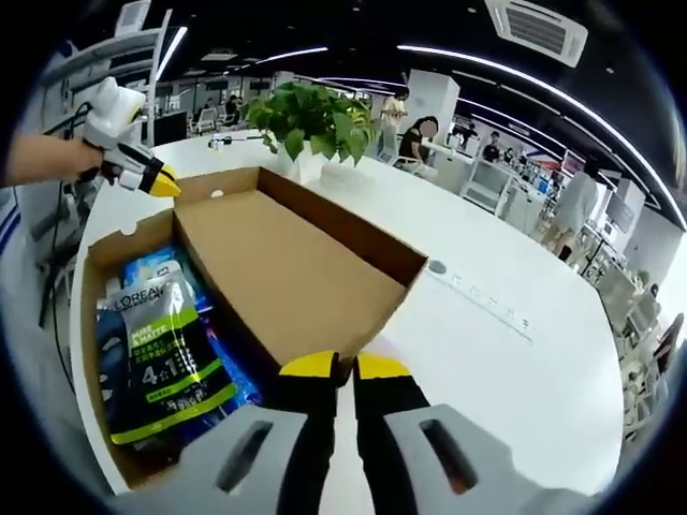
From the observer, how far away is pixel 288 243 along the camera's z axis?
24.0 centimetres

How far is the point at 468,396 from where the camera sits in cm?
19.8

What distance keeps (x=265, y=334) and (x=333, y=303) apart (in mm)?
62

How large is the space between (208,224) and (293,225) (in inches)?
4.22

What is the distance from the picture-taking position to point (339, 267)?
0.223 m

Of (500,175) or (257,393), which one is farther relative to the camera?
(500,175)

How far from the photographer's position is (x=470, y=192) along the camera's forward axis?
2.090 m

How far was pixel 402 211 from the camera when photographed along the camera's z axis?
56.8cm

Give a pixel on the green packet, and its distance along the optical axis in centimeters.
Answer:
[166, 338], 13.1 centimeters

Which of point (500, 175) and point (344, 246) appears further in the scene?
point (500, 175)

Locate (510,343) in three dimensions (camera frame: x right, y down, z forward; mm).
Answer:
(261, 143, 265)

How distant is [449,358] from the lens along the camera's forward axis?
0.793 ft

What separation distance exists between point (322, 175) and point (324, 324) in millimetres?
617

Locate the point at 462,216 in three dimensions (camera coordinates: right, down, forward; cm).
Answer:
(37.4, -11.9, 64.7)

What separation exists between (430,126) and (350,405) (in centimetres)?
291.0

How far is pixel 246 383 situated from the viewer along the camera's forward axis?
15.2 centimetres

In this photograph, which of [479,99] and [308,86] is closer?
[308,86]

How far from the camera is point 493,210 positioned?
6.506 feet
